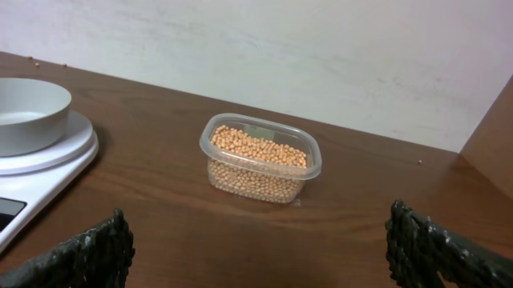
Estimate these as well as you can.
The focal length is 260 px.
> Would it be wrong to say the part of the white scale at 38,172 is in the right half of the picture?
yes
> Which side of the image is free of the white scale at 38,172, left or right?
right
